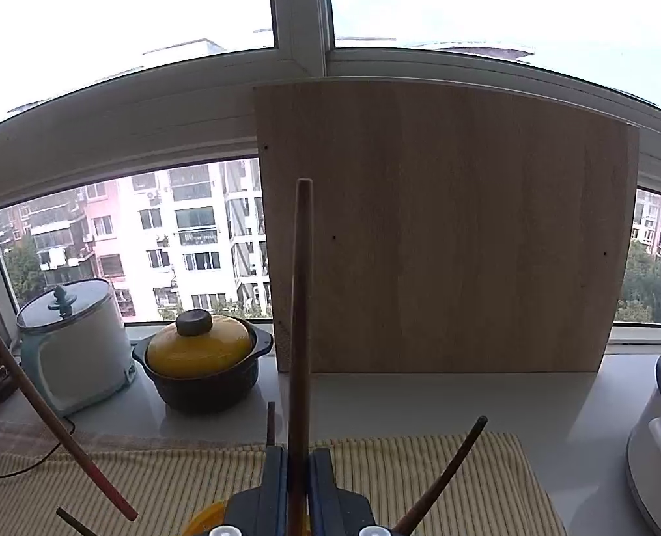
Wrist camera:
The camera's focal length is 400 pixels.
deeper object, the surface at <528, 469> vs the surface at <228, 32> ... the surface at <228, 32>
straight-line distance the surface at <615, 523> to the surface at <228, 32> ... 30.9 inches
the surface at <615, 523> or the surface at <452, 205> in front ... the surface at <615, 523>
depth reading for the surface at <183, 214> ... 24.5 inches
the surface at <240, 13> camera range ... 18.7 inches
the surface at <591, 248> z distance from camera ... 20.0 inches
